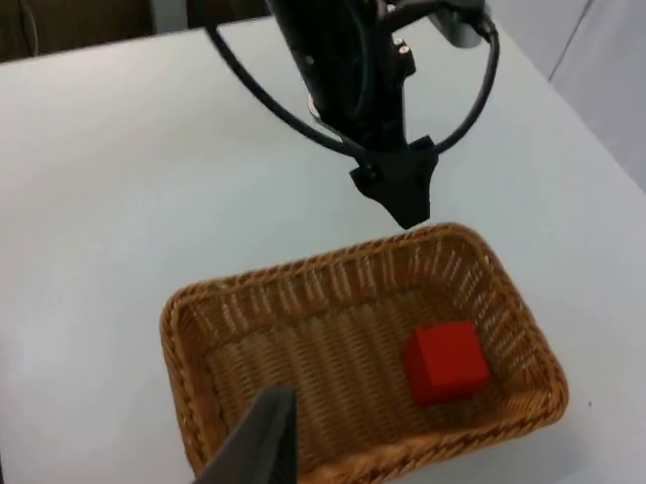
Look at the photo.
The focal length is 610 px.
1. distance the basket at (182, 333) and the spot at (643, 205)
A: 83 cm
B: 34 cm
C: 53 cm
C
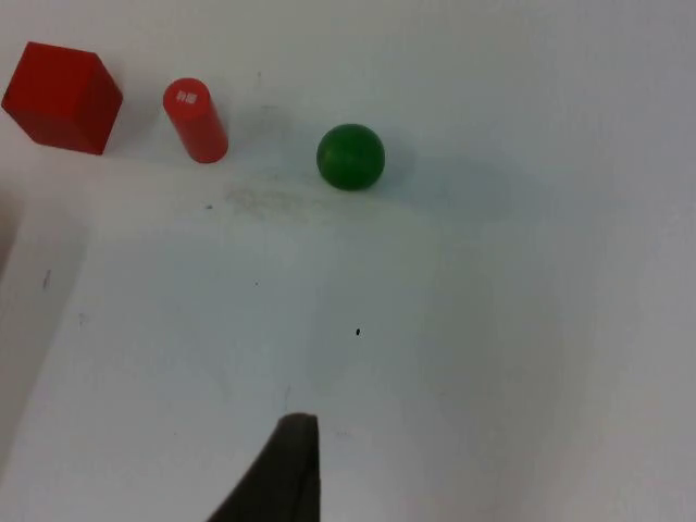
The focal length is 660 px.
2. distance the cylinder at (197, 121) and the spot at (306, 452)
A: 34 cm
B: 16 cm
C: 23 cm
A
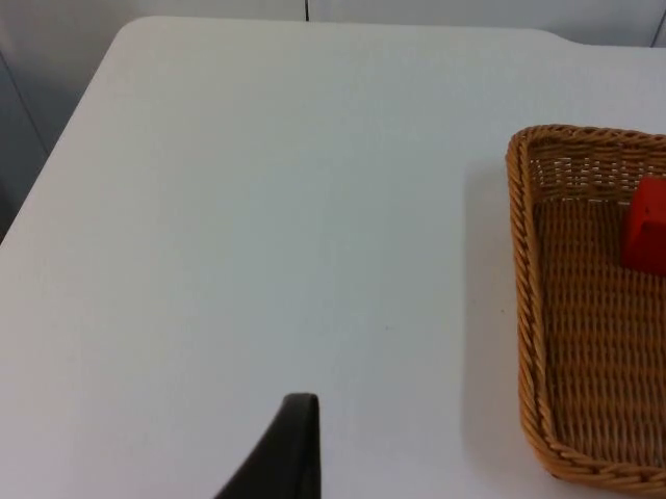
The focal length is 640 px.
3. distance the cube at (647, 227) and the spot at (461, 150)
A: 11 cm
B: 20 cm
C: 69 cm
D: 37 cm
B
